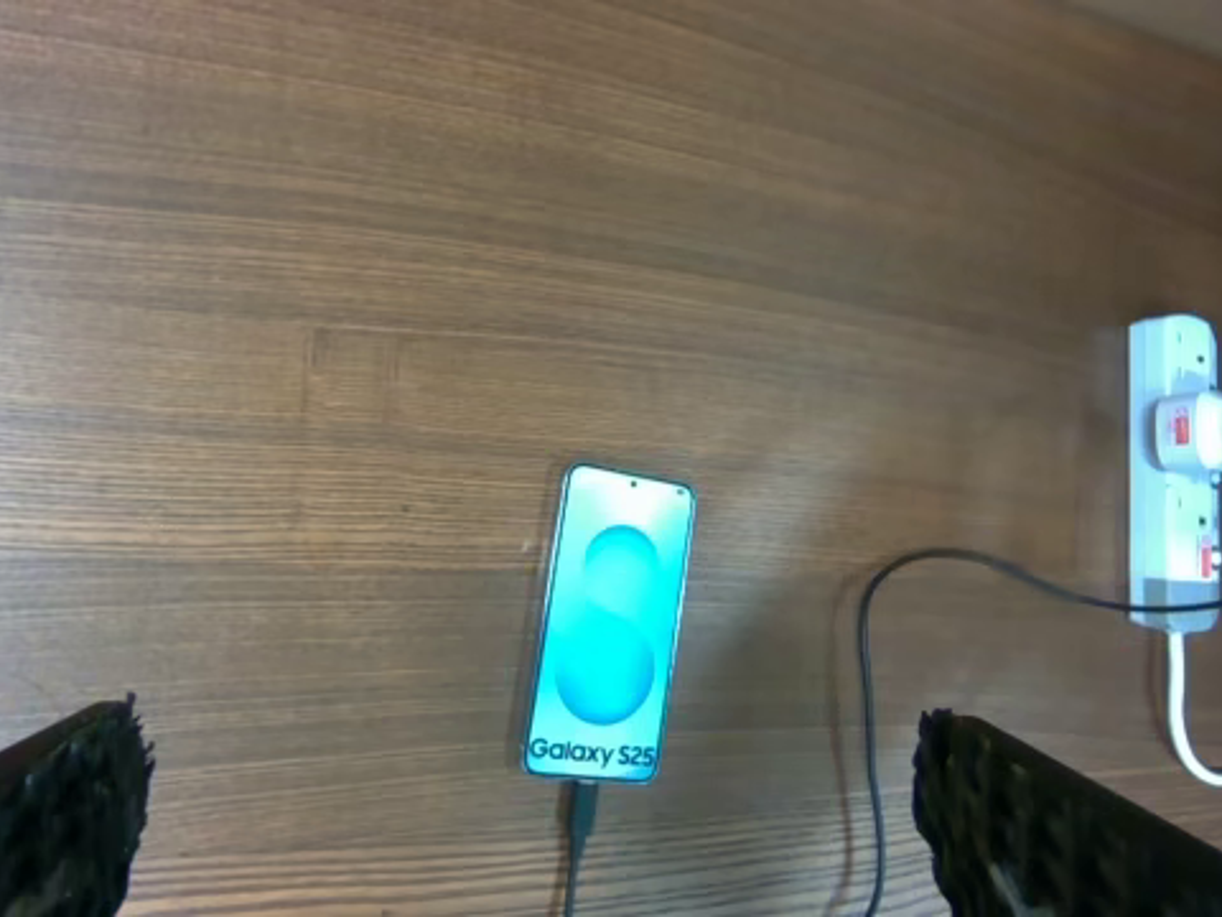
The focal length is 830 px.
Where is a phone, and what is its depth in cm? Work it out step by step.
Pixel: (609, 627)
Edge pixels: (588, 777), (632, 475)
Apparent size = sqrt((632 - 588)^2 + (777 - 475)^2) = 305 px
Real size: about 14.4 cm
Depth = focal length * real size / apparent size = 830 * 14.4 / 305 = 39.2 cm
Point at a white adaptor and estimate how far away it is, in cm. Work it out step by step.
Pixel: (1192, 436)
Edge pixels: (1200, 319), (1200, 602)
Apparent size = 602 - 319 = 283 px
Real size: about 18.5 cm
Depth = focal length * real size / apparent size = 830 * 18.5 / 283 = 54.3 cm
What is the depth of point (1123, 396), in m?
0.552
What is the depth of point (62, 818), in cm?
7.9
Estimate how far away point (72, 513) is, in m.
0.323
